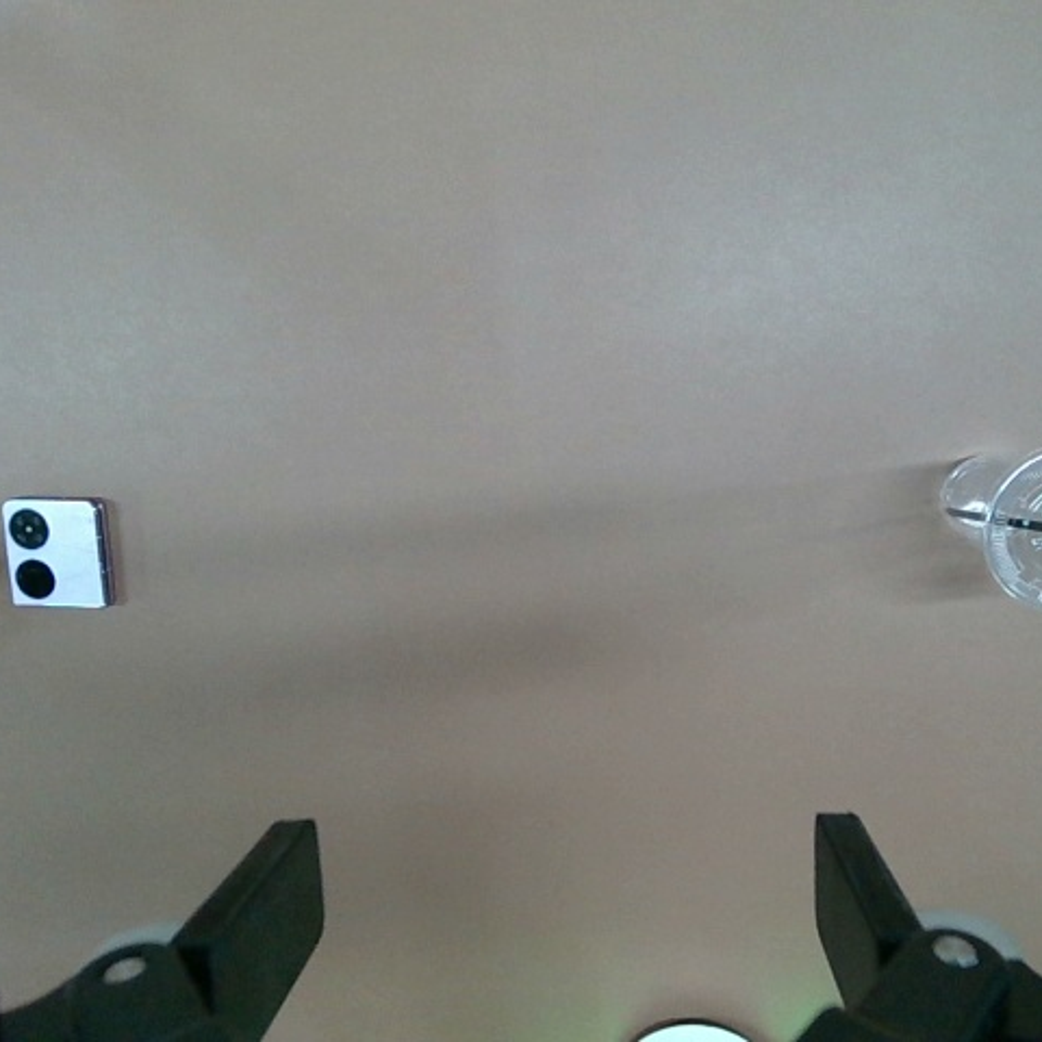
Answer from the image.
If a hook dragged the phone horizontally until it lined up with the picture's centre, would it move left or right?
right

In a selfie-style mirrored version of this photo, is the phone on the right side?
yes

